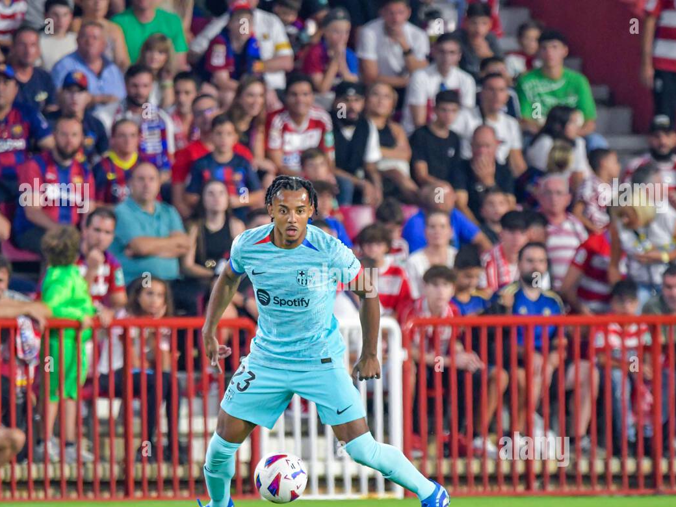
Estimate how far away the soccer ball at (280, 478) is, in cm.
952.3
